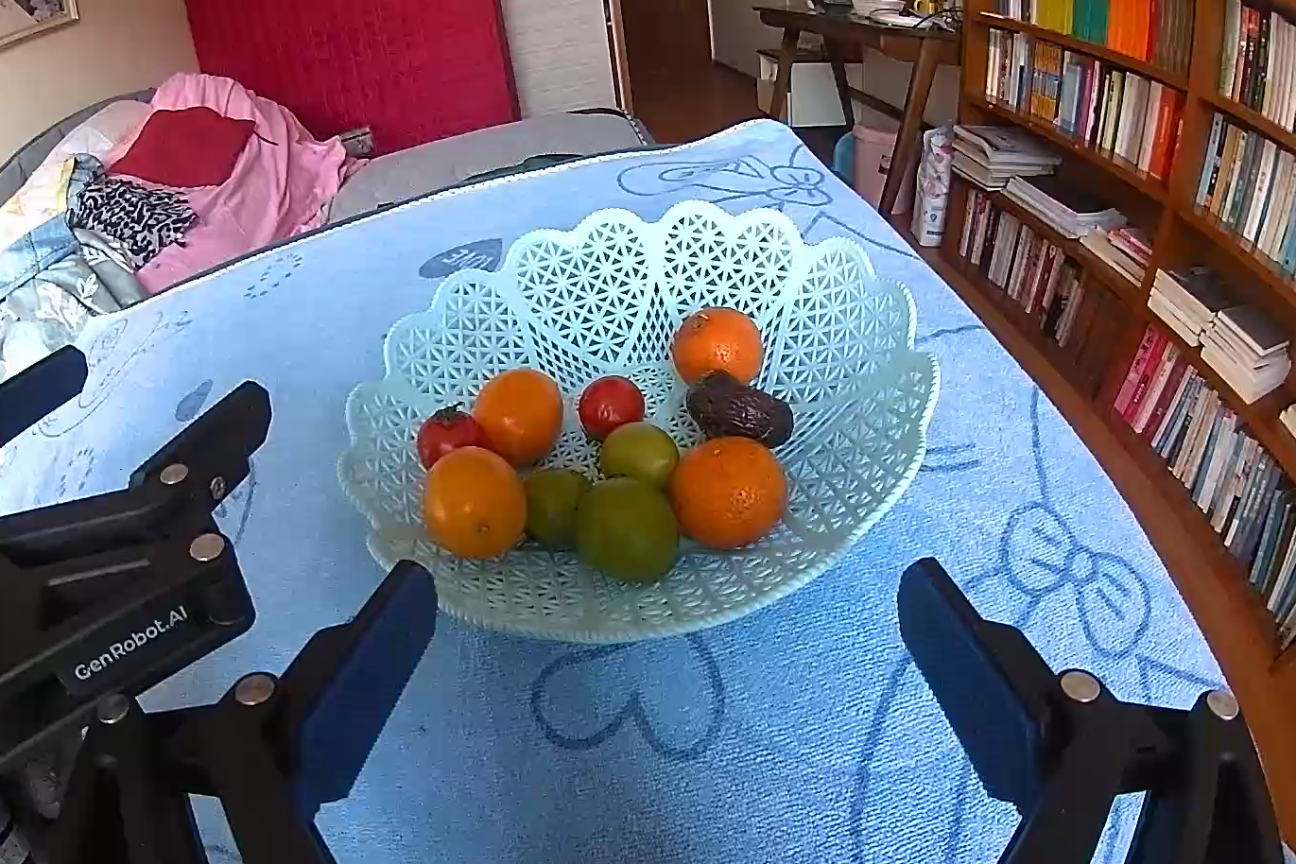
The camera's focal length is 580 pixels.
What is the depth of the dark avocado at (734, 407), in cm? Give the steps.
True size ~ 3.9 cm
Opposite edges: (687, 400), (793, 417)
Size in pixels = sqrt((793 - 687)**2 + (417 - 400)**2) = 107 px
Depth = focal length * true size / size in pixels = 580 * 3.9 / 107 = 21.1 cm
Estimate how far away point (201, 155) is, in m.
1.21
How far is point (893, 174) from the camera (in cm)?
158.1
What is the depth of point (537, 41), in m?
2.70
